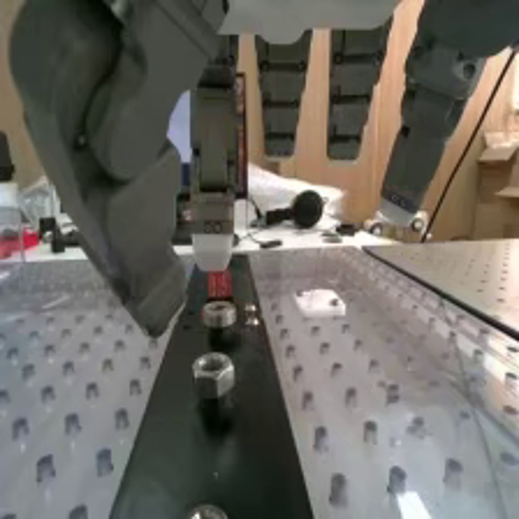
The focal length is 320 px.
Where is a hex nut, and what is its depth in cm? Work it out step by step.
Pixel: (214, 374)
Edges: (193, 375), (232, 375)
Size in pixels = 232 − 193 = 39 px
Physical size ≈ 1.8 cm
Distance from the camera = focal length × physical size ÷ size in pixels = 320 × 1.8 ÷ 39 = 14.8 cm
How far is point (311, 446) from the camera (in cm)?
14.4
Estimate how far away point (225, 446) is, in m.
0.134
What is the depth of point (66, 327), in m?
0.260
